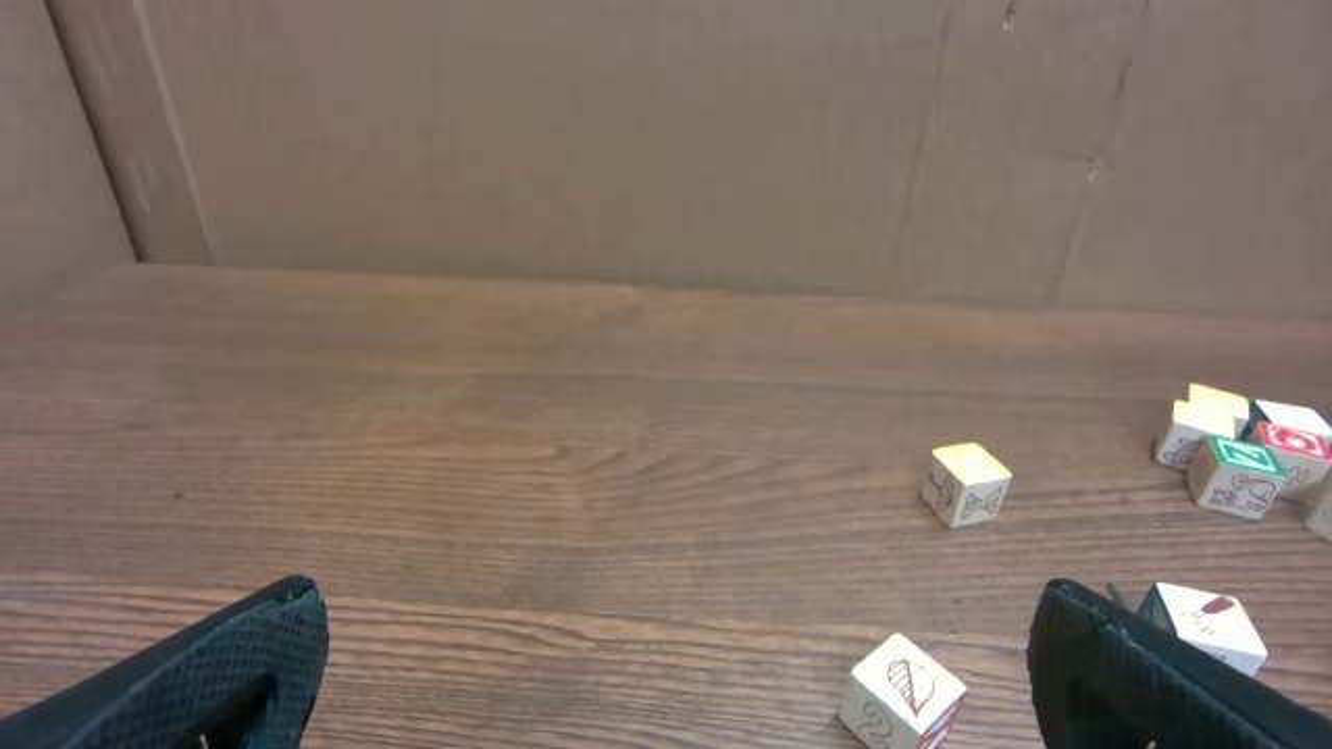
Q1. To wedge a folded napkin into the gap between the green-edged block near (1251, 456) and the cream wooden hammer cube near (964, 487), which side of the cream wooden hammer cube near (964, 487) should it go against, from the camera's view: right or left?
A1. Right

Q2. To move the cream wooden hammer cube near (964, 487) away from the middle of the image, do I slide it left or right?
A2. Right

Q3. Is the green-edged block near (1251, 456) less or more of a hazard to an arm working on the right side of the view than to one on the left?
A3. More

